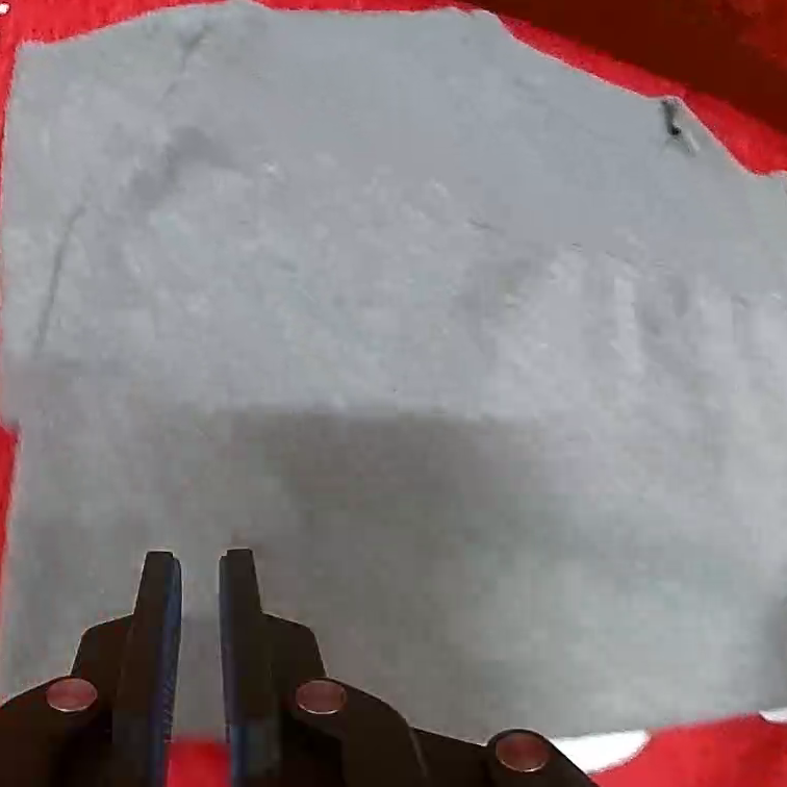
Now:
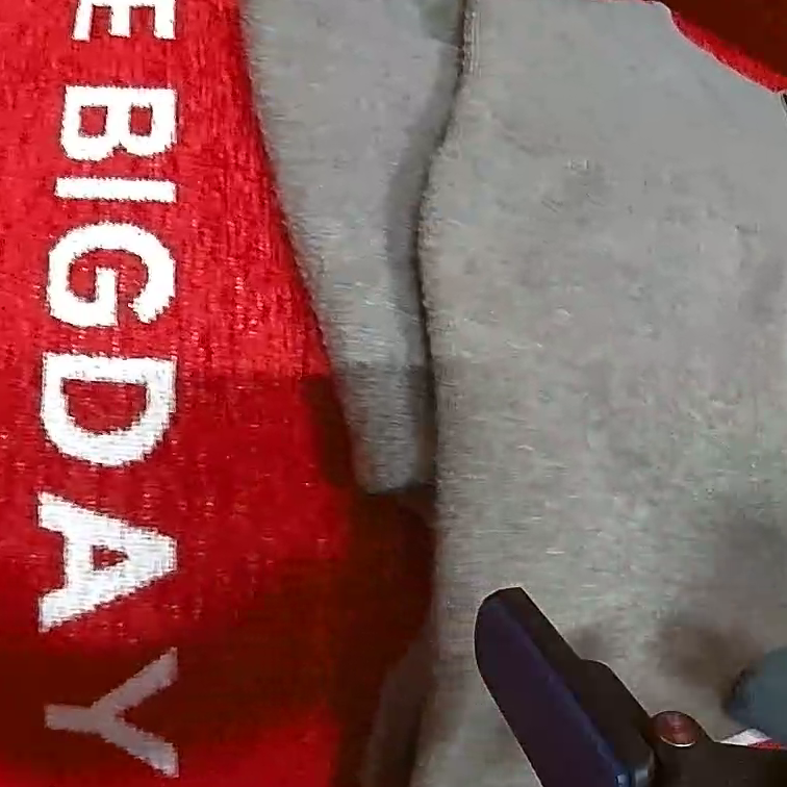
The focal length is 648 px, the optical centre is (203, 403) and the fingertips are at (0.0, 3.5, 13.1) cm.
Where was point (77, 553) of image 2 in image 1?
out of view
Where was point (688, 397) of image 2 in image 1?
[337, 388]
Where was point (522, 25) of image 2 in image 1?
[272, 50]
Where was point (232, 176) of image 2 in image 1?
out of view
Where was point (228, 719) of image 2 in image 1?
out of view
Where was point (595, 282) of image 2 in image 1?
[246, 279]
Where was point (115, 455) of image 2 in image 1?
out of view
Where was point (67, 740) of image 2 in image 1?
out of view
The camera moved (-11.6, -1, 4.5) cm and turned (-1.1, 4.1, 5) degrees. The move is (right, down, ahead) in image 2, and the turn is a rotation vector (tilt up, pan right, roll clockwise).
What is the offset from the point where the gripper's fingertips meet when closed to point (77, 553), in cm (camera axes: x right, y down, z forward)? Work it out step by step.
In image 1: out of view, so can't triangulate
Depth: about 15.5 cm
Right of the camera = (x - centre x) * depth / focal length = (77 - 203) * 15.5 / 648 = -3.0 cm
Down from the camera = (y - centre y) * depth / focal length = (553 - 403) * 15.5 / 648 = 3.6 cm
From the fingertips = (right, down, depth) - fingertips = (-3.0, 3.6, 15.5) - (0.0, 3.5, 13.1) = (-3.0, 0.1, 2.4) cm
Would closing now pinch that exact spot? no
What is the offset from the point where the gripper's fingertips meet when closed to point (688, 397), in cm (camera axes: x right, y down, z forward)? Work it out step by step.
In image 1: (337, 388)
Lens distortion: too large to triangulate
Depth: about 15.3 cm
Right of the camera: about 14.5 cm
Down from the camera: about -0.2 cm
From the fingertips = (right, down, depth) - fingertips = (14.5, -0.2, 15.3) - (0.0, 3.5, 13.1) = (14.5, -3.7, 2.2) cm
Would closing now pinch that exact spot? no
